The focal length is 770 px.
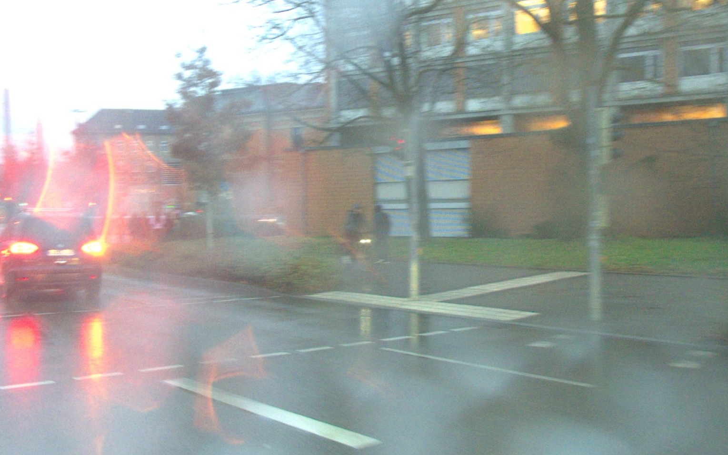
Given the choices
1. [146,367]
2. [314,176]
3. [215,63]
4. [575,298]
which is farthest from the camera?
[314,176]

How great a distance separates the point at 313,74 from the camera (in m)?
25.6

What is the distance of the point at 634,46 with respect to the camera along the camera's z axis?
2087 cm

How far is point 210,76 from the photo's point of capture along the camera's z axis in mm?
21006

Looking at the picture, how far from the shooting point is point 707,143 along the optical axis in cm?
2710

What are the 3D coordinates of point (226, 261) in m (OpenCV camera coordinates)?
(-3.50, 0.82, 19.70)

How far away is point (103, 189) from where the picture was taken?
102ft

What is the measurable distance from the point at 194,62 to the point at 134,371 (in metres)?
14.9

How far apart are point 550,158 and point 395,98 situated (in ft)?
47.6

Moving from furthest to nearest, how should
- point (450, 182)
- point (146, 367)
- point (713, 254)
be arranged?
point (450, 182)
point (713, 254)
point (146, 367)

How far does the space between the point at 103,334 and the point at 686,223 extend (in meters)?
24.5

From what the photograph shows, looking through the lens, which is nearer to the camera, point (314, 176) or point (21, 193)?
point (21, 193)

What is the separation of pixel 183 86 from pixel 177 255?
477 cm

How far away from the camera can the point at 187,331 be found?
36.9ft

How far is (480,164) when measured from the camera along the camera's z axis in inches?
1494

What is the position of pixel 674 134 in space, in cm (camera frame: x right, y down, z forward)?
(1326, -378, 3265)

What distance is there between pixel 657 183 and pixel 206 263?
2111cm

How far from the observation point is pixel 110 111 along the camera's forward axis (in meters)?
36.8

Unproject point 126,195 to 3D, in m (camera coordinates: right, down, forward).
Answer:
(-11.49, -1.47, 37.39)

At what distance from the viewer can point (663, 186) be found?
3281 centimetres

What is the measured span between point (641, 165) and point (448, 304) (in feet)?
73.2

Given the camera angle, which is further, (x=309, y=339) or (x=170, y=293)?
(x=170, y=293)

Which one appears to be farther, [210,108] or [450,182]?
[450,182]
